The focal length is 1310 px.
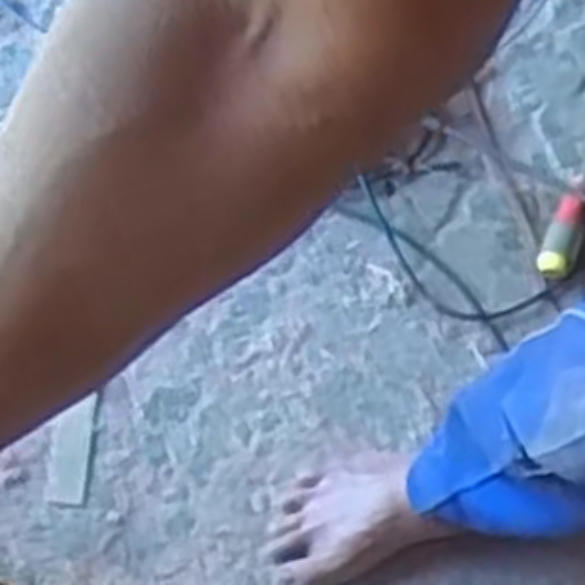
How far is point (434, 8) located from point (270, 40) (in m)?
0.043

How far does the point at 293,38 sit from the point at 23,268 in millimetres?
96

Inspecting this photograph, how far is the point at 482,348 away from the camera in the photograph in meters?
1.283

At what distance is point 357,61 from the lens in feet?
0.997

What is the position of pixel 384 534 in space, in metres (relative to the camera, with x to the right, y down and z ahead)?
(0.079, 0.213, 1.176)

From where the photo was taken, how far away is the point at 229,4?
31.0 cm

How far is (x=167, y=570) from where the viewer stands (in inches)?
47.27

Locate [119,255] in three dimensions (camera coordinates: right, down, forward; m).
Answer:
(-0.045, -0.010, 0.339)

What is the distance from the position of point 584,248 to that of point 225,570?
0.489 m

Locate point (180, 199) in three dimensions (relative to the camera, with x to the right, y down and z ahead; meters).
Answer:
(-0.029, -0.024, 0.332)

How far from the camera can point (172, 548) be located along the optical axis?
3.968 feet

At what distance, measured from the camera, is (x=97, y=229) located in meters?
0.335

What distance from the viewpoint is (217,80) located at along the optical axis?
32.1cm

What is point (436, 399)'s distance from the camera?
1268 mm

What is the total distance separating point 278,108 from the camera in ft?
1.048
